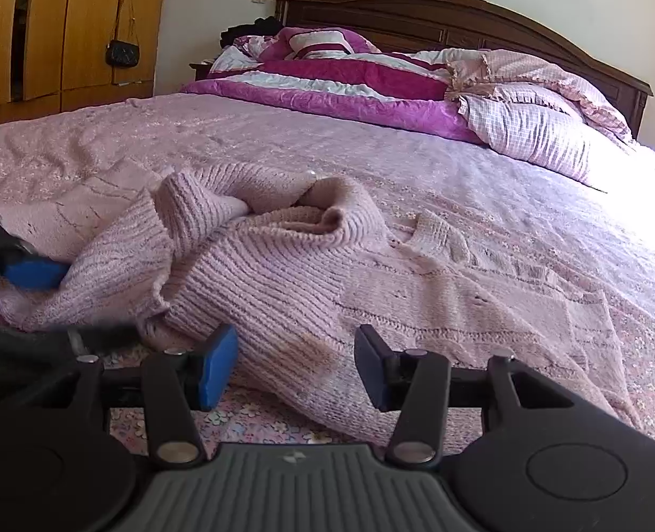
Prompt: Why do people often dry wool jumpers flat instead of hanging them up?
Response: To stop them stretching out of shape

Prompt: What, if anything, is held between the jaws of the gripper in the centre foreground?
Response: Nothing; its jaws are open

Prompt: Guess how far the surface at x=303, y=310 is from the lens. Measure in mm.
Response: 192 millimeters.

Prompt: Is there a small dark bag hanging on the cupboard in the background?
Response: Yes, there is.

Prompt: Of the dark headboard @ x=432, y=17 and the pale pink knitted sweater @ x=287, y=274, which one is farther from the camera?
Response: The dark headboard.

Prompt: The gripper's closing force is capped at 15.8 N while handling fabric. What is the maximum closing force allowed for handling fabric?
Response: 15.8 N

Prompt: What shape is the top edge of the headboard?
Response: Curved, like a shallow arch

